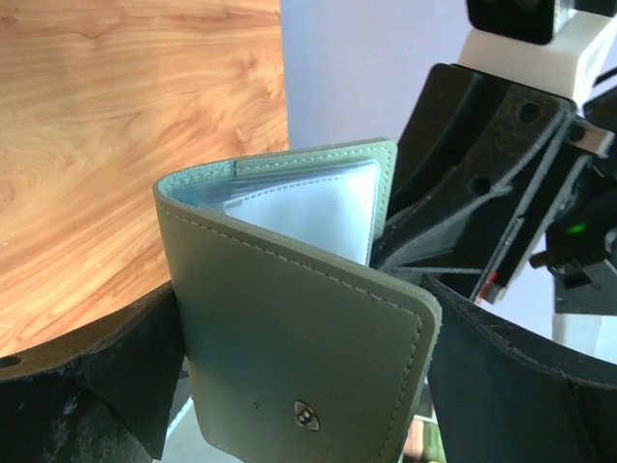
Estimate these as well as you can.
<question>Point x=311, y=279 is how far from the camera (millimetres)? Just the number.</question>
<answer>90</answer>
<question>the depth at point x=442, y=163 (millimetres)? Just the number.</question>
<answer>181</answer>
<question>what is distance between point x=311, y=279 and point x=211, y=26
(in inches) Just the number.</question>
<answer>16.7</answer>
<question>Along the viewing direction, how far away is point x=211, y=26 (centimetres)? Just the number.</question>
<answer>43.5</answer>
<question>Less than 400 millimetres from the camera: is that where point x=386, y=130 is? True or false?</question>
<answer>false</answer>
